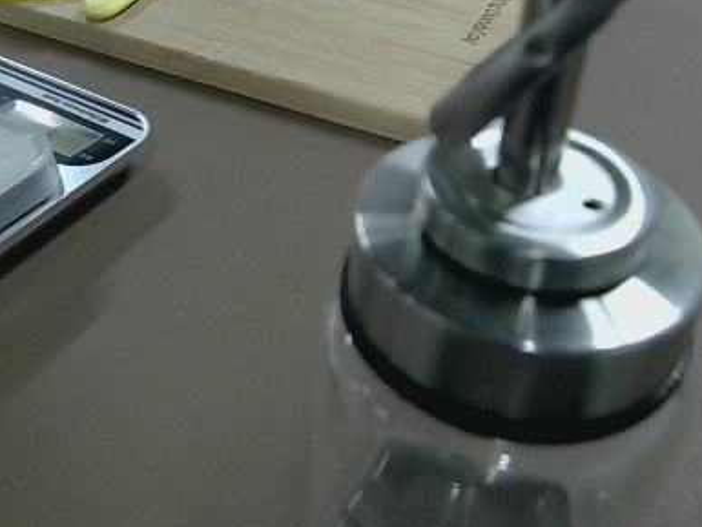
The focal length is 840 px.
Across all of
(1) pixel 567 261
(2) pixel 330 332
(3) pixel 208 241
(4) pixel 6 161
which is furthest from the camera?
(3) pixel 208 241

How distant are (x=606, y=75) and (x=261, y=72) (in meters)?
0.197

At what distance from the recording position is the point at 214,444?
0.943ft

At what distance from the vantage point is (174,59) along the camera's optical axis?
1.473ft

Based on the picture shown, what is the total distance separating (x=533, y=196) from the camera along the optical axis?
113mm

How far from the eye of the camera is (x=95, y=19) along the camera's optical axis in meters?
0.463

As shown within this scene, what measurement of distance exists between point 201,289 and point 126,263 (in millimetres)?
35

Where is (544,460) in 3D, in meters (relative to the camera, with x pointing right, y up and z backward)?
(0.026, -0.026, -0.116)

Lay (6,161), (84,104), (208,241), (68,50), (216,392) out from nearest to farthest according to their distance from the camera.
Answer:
1. (216,392)
2. (6,161)
3. (208,241)
4. (84,104)
5. (68,50)

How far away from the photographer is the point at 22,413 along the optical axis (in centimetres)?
29.3

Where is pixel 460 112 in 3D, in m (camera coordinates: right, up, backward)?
(0.015, 0.020, -0.111)

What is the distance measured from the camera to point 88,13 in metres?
0.461

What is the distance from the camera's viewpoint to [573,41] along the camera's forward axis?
9.8cm

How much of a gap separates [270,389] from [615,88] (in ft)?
0.912

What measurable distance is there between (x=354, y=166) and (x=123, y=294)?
0.128m

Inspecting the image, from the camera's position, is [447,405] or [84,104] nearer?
[447,405]

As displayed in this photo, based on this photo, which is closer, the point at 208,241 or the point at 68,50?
the point at 208,241

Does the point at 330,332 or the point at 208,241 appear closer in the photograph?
the point at 330,332

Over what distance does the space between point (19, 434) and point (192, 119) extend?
19.3 cm

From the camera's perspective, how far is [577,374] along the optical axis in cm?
10.7

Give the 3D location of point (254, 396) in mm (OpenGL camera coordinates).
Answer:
(-34, -47, -303)

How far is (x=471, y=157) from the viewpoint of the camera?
117mm

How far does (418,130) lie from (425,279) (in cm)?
30.7
